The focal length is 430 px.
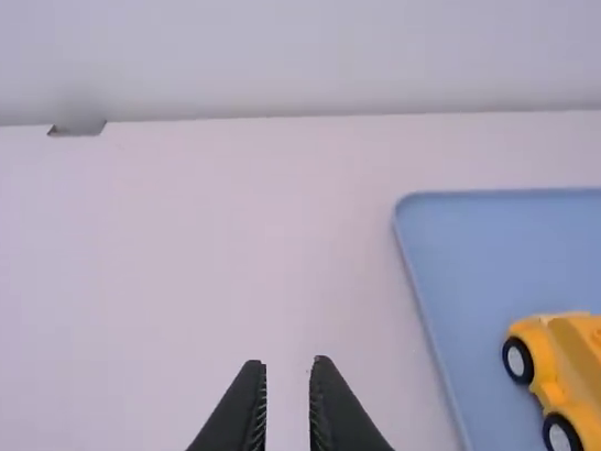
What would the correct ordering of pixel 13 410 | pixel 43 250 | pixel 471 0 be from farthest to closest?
pixel 471 0 > pixel 43 250 > pixel 13 410

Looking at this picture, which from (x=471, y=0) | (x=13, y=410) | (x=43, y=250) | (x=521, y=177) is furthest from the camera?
(x=471, y=0)

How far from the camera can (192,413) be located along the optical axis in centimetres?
26.2

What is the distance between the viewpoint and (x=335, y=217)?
399 millimetres

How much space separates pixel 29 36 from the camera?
482 mm

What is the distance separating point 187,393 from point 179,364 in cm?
2.2

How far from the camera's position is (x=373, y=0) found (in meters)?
0.478

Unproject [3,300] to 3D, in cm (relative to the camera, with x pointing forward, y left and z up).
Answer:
(32.2, 22.9, -5.8)

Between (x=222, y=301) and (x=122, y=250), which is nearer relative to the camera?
(x=222, y=301)

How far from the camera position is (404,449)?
24.8 cm

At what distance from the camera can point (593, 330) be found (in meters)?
0.235

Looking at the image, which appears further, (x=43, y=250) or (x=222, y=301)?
(x=43, y=250)

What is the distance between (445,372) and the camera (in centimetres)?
27.4

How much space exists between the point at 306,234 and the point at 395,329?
0.378 ft

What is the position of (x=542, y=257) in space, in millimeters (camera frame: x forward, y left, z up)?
(357, -197, -27)

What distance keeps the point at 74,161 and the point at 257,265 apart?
10.34 inches

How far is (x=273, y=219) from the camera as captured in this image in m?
0.395

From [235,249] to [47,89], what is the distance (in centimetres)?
35.6

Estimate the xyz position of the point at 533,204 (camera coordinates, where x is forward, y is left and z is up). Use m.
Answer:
(0.406, -0.216, 0.020)

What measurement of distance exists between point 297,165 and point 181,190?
0.124 metres

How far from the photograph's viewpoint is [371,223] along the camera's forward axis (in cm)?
39.2

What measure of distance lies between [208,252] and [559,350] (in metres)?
0.257

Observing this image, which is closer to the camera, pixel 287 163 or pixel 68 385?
pixel 68 385
